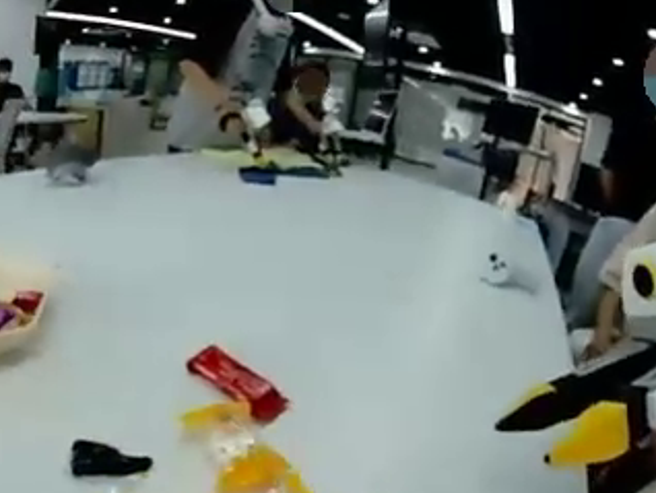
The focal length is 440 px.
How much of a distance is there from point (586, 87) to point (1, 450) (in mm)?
6243

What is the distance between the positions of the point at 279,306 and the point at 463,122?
5.521 metres

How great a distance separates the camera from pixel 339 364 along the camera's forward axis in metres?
0.387

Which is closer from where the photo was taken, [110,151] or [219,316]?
[219,316]

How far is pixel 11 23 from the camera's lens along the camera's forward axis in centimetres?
387.1

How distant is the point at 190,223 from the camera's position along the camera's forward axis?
0.686 m

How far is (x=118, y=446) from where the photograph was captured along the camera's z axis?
0.229 m

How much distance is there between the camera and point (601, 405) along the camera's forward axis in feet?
0.624

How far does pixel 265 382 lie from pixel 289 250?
35.4cm

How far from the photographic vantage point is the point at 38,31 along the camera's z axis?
2.748 metres

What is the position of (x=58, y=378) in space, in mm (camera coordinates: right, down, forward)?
(-200, 96, 271)

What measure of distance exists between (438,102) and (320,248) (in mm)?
5288

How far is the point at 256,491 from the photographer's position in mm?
209

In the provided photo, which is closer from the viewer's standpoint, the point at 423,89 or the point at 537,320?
the point at 537,320

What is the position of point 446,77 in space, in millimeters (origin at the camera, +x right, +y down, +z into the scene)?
(1613, -2214, 5301)

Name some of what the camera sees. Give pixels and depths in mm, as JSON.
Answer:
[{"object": "red bar", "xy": [236, 382], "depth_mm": 307}, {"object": "yellow snack packet", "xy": [246, 485], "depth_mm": 214}]

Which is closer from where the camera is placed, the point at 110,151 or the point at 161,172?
the point at 161,172

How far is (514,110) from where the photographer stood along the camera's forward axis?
3.560m
